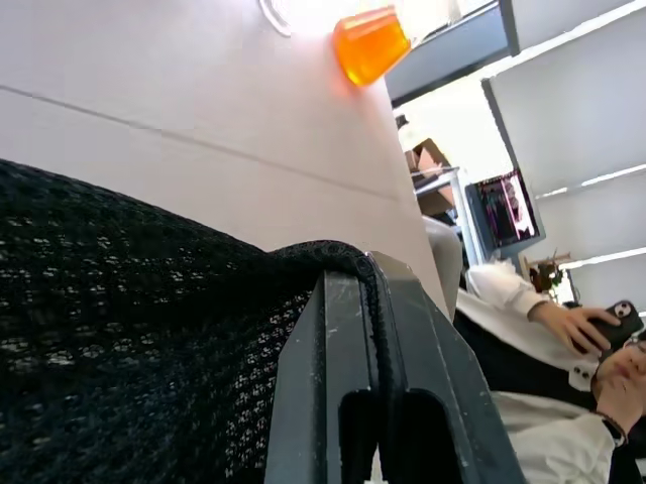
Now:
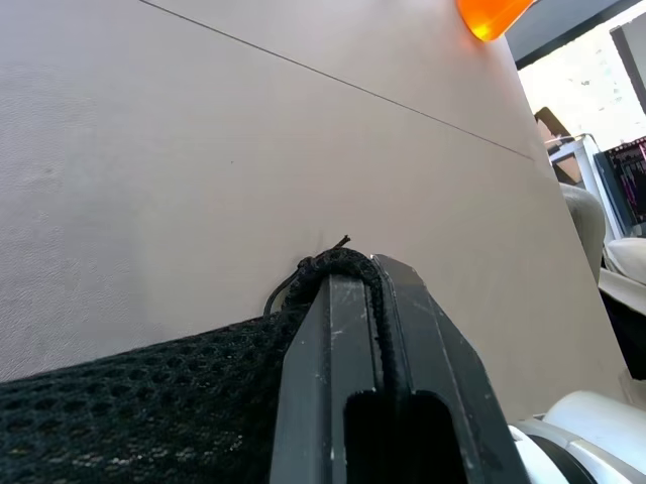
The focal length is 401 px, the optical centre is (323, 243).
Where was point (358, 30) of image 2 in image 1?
[215, 81]
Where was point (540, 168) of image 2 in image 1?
[405, 209]
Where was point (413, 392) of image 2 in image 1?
on the gripper
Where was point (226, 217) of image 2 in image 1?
out of view
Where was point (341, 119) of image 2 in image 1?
[179, 180]
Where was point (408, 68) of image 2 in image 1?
[270, 118]
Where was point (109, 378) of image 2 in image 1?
on the gripper
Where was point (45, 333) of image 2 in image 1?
out of view
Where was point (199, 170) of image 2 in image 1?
out of view
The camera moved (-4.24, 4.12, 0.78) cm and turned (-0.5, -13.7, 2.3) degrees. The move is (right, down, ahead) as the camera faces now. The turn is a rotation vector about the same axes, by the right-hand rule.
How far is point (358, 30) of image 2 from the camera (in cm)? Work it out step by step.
In image 1: (215, 81)
Lens distortion: small
With the camera's turn undone = (215, 81) rotated by (0.5, 13.7, -2.3) degrees = (307, 85)
Parallax in y = 85 − 30 = 55 px
Pixels from centre = 85 − 243 = -158 px
Depth = (focal length × move down − pixels from centre × move ahead) / parallax = (401 × 4.12 − (-158) × 0.78) / 55 = (1652.12 − (-123.24)) / 55 = 1775.36 / 55 = 32.3 cm
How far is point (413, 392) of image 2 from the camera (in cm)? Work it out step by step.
In image 1: it moves with the camera, so can't triangulate
Depth by eye ≈ 5.5 cm
